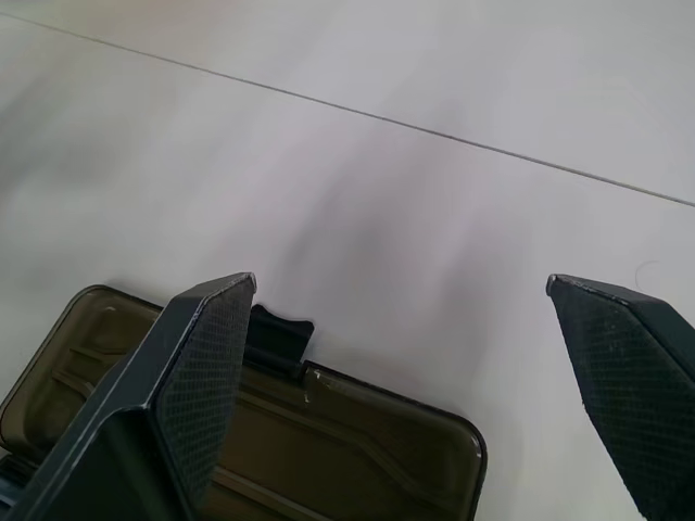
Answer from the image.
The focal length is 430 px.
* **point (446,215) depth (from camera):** 221 millimetres
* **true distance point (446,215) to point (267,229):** 95 millimetres
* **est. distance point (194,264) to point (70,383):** 80 millimetres
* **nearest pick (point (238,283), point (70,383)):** point (238,283)
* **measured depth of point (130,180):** 262 millimetres
